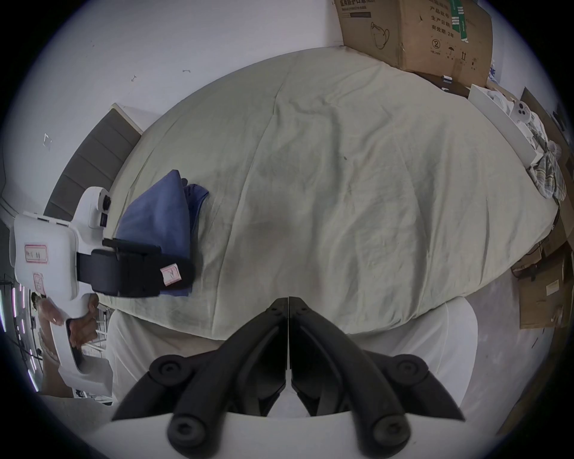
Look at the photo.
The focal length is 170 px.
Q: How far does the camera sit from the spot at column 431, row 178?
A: The photo places the spot at column 431, row 178 at a depth of 15.5 centimeters.
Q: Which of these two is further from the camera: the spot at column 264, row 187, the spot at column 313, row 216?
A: Comparing how far the spot at column 264, row 187 and the spot at column 313, row 216 are from the camera, the farther is the spot at column 264, row 187.
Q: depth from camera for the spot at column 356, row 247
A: Measured from the camera, the spot at column 356, row 247 is 15.6 centimeters away.
